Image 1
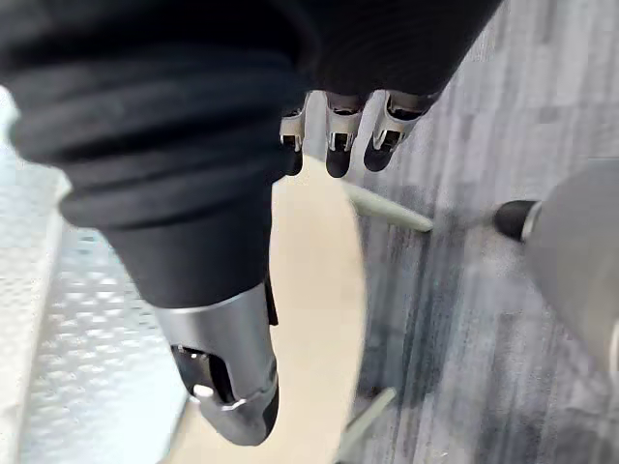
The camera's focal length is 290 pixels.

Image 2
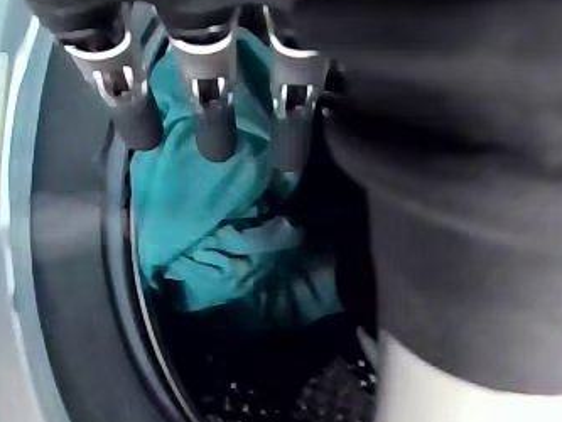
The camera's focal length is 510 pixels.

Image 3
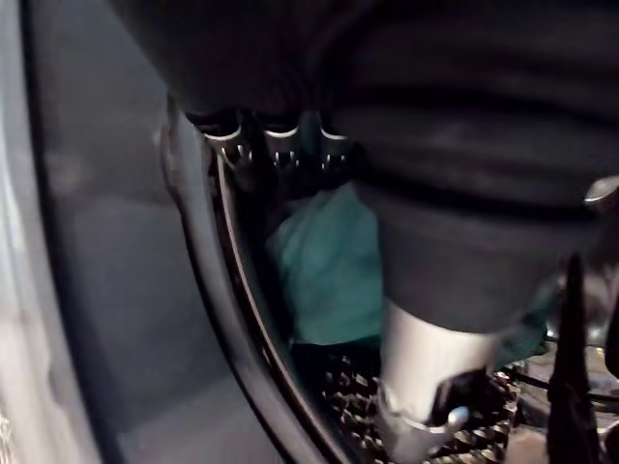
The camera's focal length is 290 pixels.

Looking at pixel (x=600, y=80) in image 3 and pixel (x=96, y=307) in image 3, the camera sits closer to pixel (x=600, y=80) in image 3.
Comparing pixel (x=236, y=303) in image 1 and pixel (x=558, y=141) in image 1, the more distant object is pixel (x=558, y=141) in image 1.
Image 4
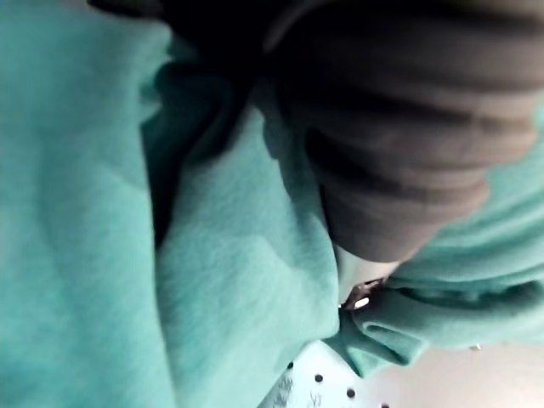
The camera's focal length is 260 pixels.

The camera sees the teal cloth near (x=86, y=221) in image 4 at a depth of 4.6cm.
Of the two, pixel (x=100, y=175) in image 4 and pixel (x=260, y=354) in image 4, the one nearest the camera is pixel (x=100, y=175) in image 4.
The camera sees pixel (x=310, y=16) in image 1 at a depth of 5.2cm.
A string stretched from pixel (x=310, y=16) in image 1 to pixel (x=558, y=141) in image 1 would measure 62.9cm.
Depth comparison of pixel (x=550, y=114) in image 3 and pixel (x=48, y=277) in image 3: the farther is pixel (x=48, y=277) in image 3.
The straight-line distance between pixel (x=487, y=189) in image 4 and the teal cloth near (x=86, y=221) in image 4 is 9.1cm.
